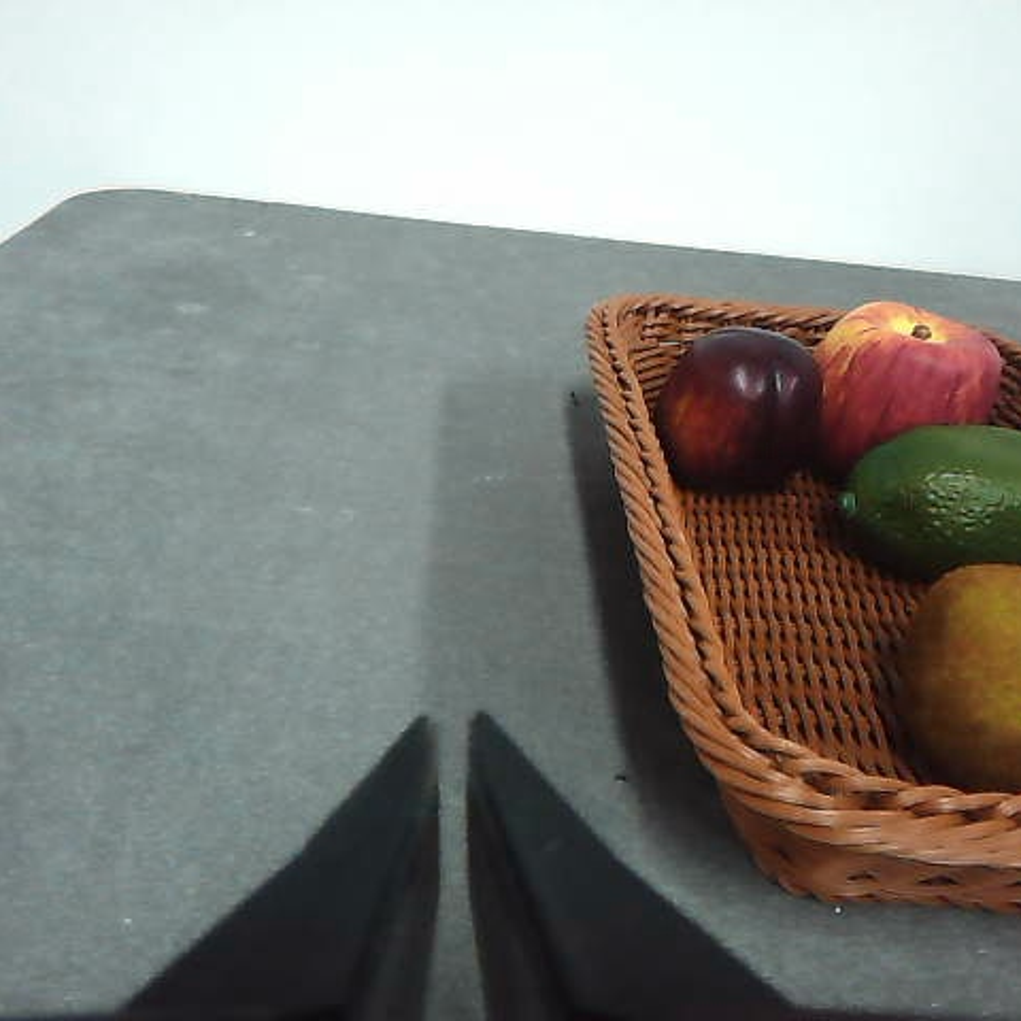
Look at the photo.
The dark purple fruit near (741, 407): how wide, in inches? Roughly 2.3 inches.
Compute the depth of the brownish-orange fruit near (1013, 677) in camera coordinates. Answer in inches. The camera is 9.5 inches from the brownish-orange fruit near (1013, 677).
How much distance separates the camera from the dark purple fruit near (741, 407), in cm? Maybe 36.2 centimeters.
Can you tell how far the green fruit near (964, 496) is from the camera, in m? It's about 0.324 meters away.
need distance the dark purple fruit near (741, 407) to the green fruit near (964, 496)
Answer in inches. It comes to 3.2 inches.
